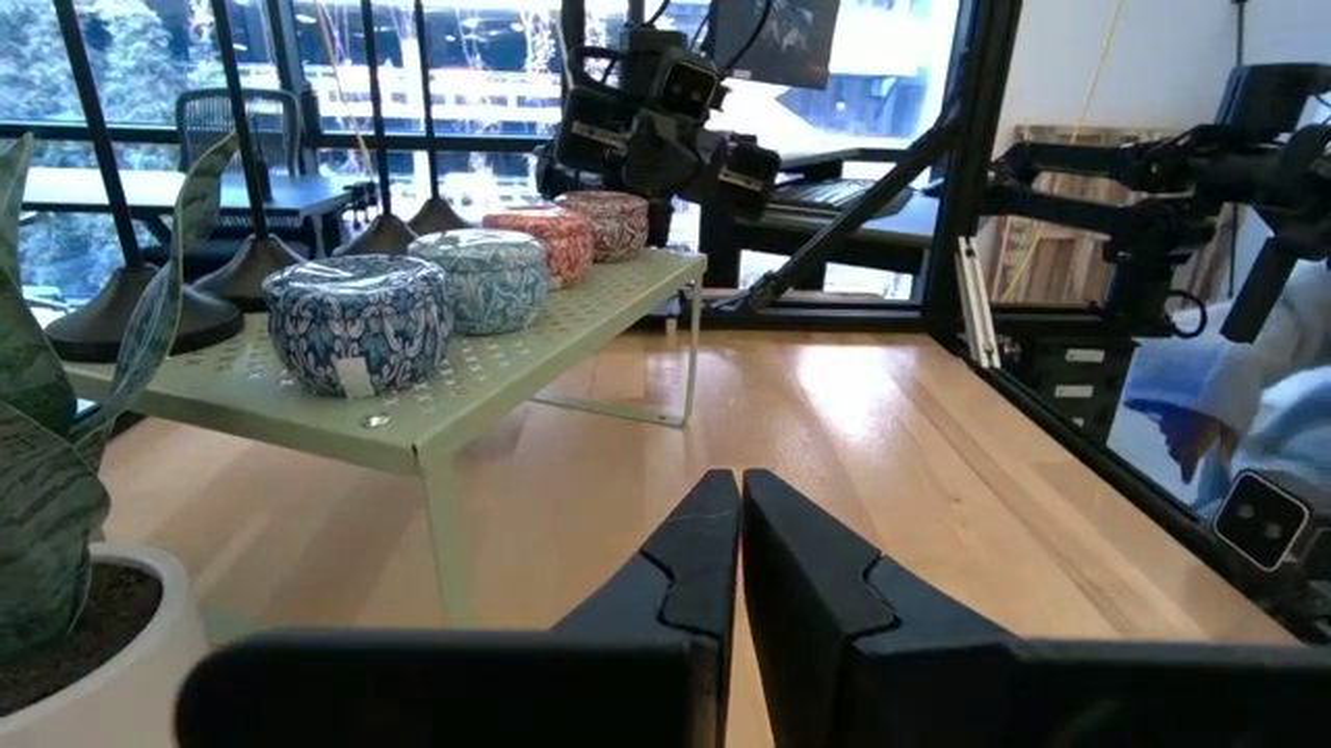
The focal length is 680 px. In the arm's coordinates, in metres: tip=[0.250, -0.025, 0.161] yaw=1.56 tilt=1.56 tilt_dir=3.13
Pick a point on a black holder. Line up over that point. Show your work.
Black holder: pixel (86, 335)
Going straight down, the gripper lands: below the picture
Offset right in the picture: about -0.239 m
Offset up in the picture: about 0.152 m
Picture right, in the arm's axes = (cos(yaw), sin(yaw)) = (cos(1.56), sin(1.56)) = (0.011, 1.000)
Picture up, in the arm's axes = (-sin(yaw), cos(yaw)) = (-1.000, 0.011)
Move = offset right * picture right + offset up * picture up = -0.239 * (0.011, 1.000) + 0.152 * (-1.000, 0.011) = (-0.155, -0.237) m
Target = tip + move = (0.250, -0.025) + (-0.155, -0.237) = (0.095, -0.262) m
Length of the move = sqrt((-0.155)^2 + (-0.237)^2) = 0.283 m
Lined up before moving (within 0.02 m)? 0.283 >= 0.02, so no
